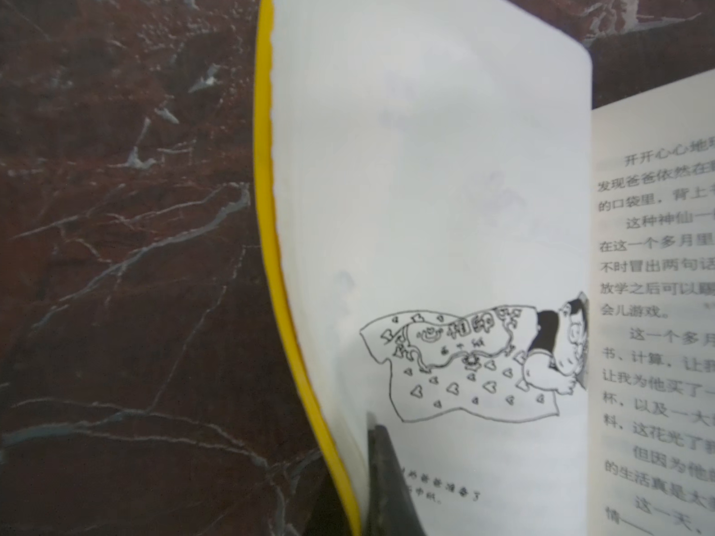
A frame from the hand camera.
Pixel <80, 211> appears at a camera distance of 12.1 cm.
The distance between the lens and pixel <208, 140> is 13.0 cm.
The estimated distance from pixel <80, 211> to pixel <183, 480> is 10.7 cm.
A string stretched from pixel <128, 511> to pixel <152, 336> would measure 6.0 cm.
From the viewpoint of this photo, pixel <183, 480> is 11.6 cm away.
